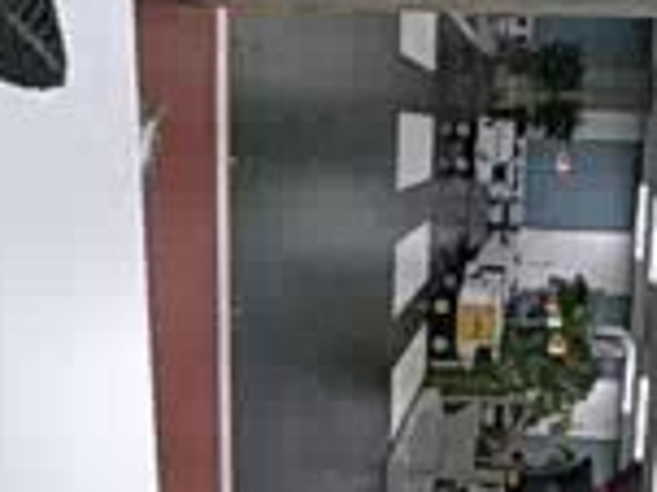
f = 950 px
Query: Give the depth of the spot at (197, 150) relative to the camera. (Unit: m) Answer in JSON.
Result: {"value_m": 3.117}
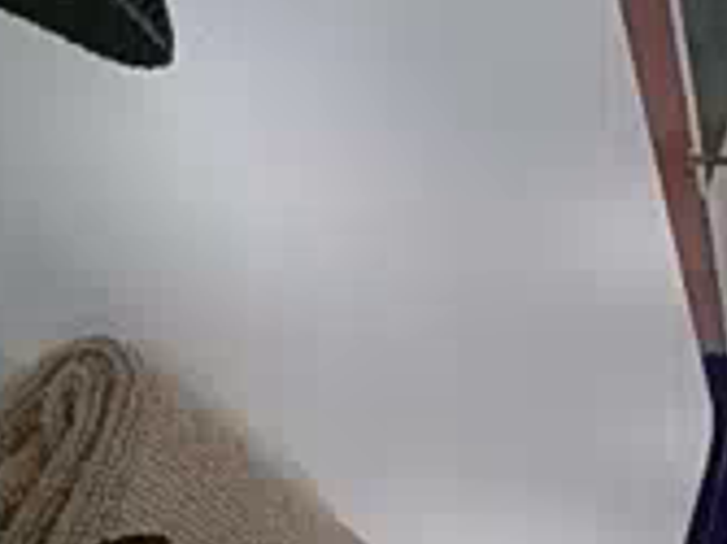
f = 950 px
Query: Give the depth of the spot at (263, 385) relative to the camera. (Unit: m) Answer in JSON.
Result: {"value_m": 0.304}
